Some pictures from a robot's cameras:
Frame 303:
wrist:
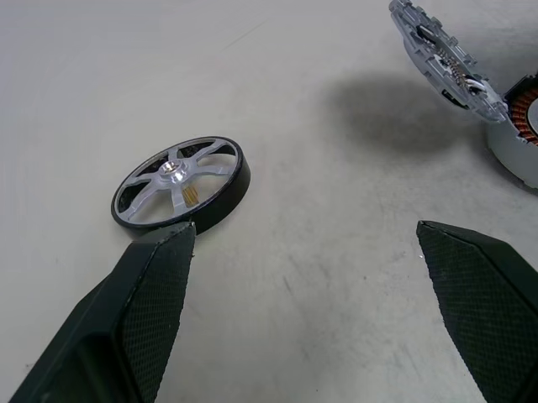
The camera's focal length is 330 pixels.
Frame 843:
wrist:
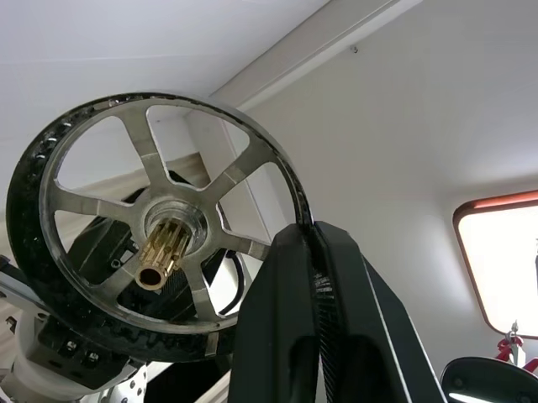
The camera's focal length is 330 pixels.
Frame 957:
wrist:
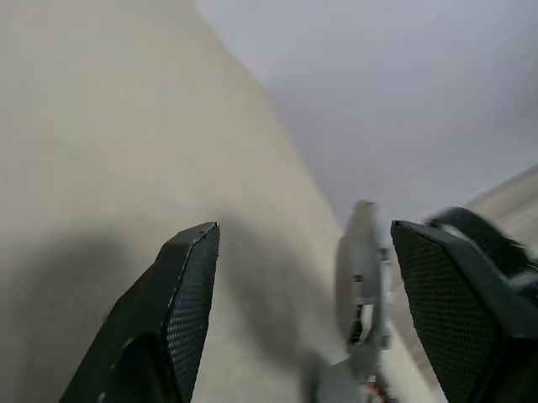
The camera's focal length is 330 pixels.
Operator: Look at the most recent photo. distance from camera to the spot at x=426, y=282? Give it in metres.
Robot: The depth of the spot at x=426, y=282 is 0.08 m.
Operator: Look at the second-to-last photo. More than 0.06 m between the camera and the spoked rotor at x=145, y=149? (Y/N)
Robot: Y
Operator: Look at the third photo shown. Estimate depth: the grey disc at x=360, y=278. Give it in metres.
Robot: The grey disc at x=360, y=278 lies at roughly 0.17 m from the camera.
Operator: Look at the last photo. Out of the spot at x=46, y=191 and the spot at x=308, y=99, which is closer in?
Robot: Measured from the camera, the closer of the spot at x=46, y=191 and the spot at x=308, y=99 is the spot at x=46, y=191.
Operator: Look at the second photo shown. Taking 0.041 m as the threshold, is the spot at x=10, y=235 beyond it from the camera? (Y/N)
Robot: Y
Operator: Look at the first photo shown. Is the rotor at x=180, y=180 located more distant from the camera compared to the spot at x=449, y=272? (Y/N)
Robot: Y
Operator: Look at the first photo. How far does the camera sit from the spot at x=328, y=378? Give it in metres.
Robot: Seen from the camera, the spot at x=328, y=378 lies at a depth of 0.15 m.
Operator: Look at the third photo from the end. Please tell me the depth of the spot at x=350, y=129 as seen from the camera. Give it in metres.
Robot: The distance from the camera to the spot at x=350, y=129 is 0.24 m.
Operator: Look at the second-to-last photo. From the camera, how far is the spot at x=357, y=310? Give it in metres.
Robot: The z-distance from the camera to the spot at x=357, y=310 is 0.06 m.
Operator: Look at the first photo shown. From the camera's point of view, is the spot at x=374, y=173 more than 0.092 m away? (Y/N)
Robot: Y
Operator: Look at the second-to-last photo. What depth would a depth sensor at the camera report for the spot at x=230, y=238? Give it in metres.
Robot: The spot at x=230, y=238 is at a depth of 0.11 m.
